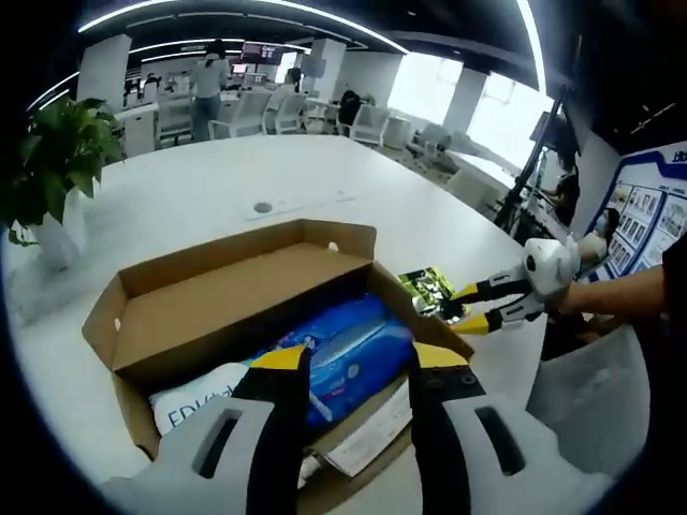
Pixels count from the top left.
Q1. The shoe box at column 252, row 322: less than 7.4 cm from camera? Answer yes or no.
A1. No.

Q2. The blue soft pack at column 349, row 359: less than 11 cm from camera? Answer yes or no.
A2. No.

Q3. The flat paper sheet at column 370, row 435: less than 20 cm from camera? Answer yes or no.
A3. Yes.

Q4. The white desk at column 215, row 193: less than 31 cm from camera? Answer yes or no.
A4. No.

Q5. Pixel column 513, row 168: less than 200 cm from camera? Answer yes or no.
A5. No.

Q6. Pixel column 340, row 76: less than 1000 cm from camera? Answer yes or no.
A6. Yes.

